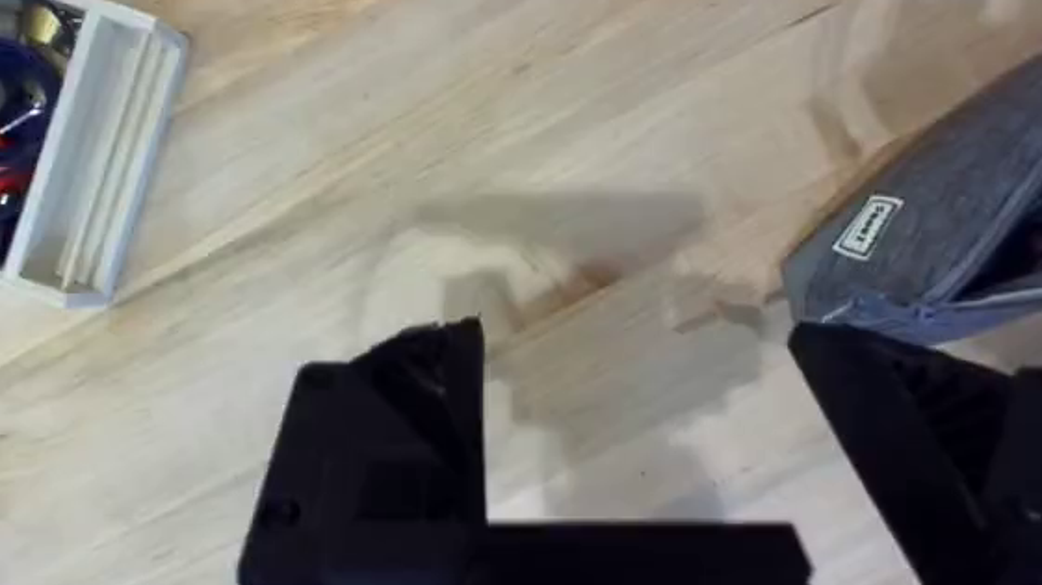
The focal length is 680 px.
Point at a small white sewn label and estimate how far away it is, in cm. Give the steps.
Location: (859, 238)
Endpoints: (849, 255), (885, 197)
Span in the image = √((885 - 849)² + (255 - 197)²) = 68 px
Physical span ≈ 3.7 cm
Distance = focal length × physical span / span in the image = 680 × 3.7 / 68 = 37.0 cm
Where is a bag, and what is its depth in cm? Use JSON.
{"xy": [946, 253], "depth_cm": 32.1}
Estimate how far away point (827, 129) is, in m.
0.409
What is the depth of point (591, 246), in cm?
42.1
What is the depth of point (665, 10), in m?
0.416
